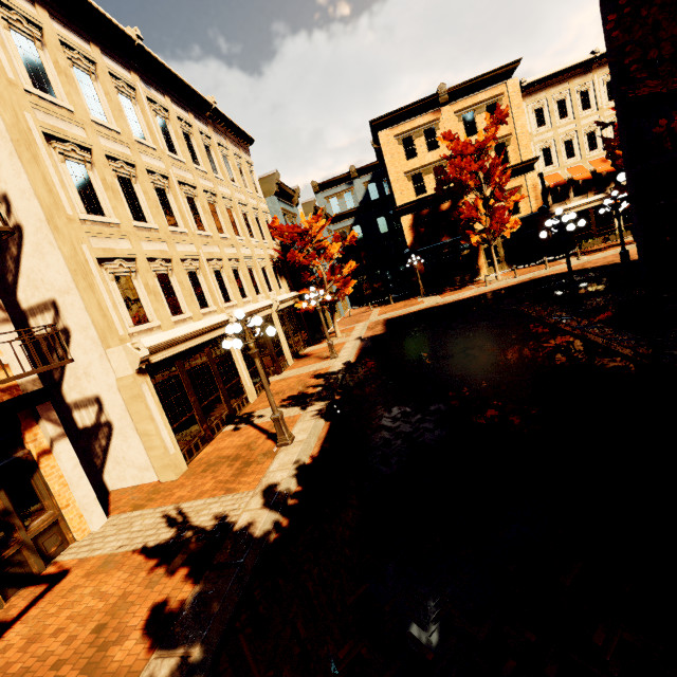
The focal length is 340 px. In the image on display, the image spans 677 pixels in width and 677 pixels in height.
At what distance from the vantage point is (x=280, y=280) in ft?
69.2

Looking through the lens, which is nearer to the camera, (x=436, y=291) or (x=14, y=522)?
(x=14, y=522)

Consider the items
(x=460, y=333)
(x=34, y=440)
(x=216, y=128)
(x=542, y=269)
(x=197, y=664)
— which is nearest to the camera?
(x=197, y=664)

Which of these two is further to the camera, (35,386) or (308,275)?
(308,275)

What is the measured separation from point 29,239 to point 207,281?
17.6ft

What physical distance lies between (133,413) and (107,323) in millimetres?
2351

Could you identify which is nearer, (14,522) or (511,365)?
(14,522)

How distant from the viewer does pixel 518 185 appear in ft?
89.7

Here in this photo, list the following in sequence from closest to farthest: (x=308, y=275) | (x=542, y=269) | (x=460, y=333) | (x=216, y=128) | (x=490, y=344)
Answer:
(x=490, y=344)
(x=460, y=333)
(x=216, y=128)
(x=308, y=275)
(x=542, y=269)

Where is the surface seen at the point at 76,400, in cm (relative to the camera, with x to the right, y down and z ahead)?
(-703, 166, 909)

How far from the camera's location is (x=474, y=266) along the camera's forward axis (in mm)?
29453

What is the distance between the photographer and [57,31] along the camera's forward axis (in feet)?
29.7

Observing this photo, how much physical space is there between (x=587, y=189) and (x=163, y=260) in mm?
31581

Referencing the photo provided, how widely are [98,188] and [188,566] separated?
31.3 ft

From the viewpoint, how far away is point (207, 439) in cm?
1068

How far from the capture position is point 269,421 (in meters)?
11.0

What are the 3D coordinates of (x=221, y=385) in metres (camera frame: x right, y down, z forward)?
(-4.18, 1.69, 12.12)

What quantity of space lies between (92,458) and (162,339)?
12.7 feet

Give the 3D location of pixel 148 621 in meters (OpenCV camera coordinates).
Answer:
(-2.66, 3.97, 4.75)

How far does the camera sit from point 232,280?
48.1ft

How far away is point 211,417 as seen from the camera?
36.8 ft

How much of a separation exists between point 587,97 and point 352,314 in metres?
25.0

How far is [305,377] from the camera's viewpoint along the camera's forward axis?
15.2 meters
